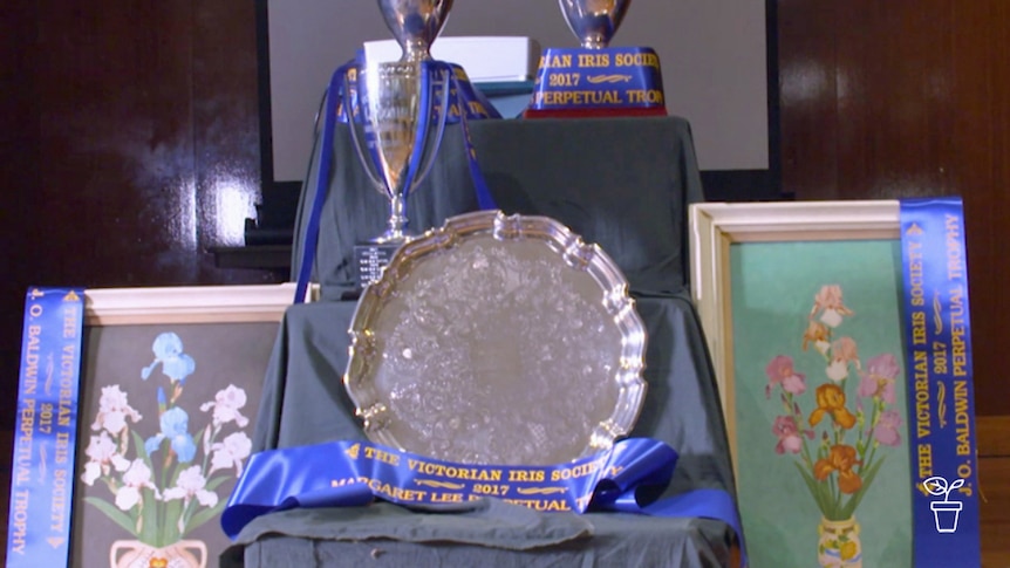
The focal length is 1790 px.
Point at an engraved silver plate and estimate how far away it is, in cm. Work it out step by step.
Position in the image: (498, 344)
Endpoints: (350, 347), (643, 342)
Span in the image = sqrt((643 - 350)**2 + (347 - 342)**2) = 293 px
True span ~ 32.4 cm
Distance = focal length * true span / span in the image = 1790 * 32.4 / 293 = 197.9 cm
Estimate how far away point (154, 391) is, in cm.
214.9
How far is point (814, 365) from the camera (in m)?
2.095
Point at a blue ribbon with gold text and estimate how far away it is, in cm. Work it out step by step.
Position in the image: (468, 484)
Endpoints: (239, 480), (731, 498)
Span in the image = sqrt((731 - 239)**2 + (498 - 480)**2) = 492 px
True span ~ 50.8 cm
Distance = focal length * true span / span in the image = 1790 * 50.8 / 492 = 184.8 cm
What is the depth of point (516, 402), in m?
1.958
